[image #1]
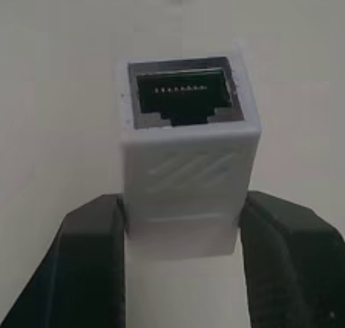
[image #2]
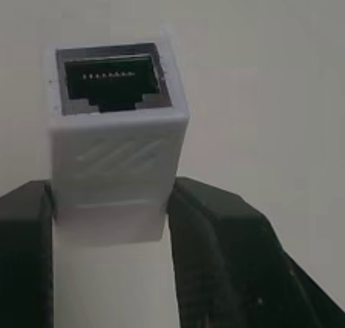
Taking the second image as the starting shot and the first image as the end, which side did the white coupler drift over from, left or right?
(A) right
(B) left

(B) left

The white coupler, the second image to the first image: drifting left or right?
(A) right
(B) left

(A) right

